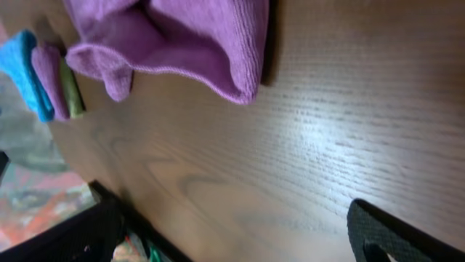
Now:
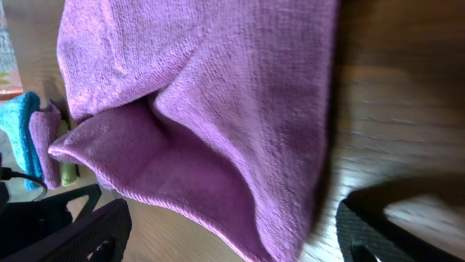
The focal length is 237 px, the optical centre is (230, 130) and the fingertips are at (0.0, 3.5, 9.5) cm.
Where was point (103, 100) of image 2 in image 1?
[108, 4]
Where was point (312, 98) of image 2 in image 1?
out of view
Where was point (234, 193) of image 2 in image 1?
[215, 60]
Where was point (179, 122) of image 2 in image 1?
[170, 15]
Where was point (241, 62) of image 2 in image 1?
out of view
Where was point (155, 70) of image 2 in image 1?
out of view
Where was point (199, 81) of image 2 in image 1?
out of view
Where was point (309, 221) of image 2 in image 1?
[262, 55]
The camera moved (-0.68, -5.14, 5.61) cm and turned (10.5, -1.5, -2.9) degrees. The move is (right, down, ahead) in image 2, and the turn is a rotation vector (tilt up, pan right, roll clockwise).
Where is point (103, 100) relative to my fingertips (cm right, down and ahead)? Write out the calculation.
Same point in image 1: (108, 4)
Lens distortion: small
Without the rotation = (108, 4) rotated by (-10.5, 1.5, 2.9) degrees = (129, 51)
Parallax in y = 51 − 100 = -49 px
Pixels from centre = 51 − 130 = -79 px
Depth = (focal length × move down − pixels from centre × move ahead) / parallax = (237 × (-5.14) − (-79) × 5.61) / (-49) = (-1218.18 − (-443.19)) / (-49) = -774.99 / (-49) = 15.8 cm
Right of the camera = (x − centre x) × depth / focal length = (103 − 230) × 15.8 / 237 = -8.5 cm
Down from the camera = (y − centre y) × depth / focal length = (100 − 130) × 15.8 / 237 = -2.0 cm
Offset = (right, down, depth) − fingertips = (-8.5, -2.0, 15.8) − (0.0, 3.5, 9.5) = (-8.5, -5.5, 6.3) cm
Would closing now pinch that exact spot? no
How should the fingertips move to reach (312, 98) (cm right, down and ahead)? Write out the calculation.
Same point in image 1: out of view, so can't triangulate
Depth by eye ≈ 7.7 cm
Right of the camera = (x − centre x) × depth / focal length = (312 − 230) × 7.7 / 237 = 2.7 cm
Down from the camera = (y − centre y) × depth / focal length = (98 − 130) × 7.7 / 237 = -1.0 cm
Offset = (right, down, depth) − fingertips = (2.7, -1.0, 7.7) − (0.0, 3.5, 9.5) = (2.7, -4.5, -1.8) cm
Would closing now pinch that exact spot? no
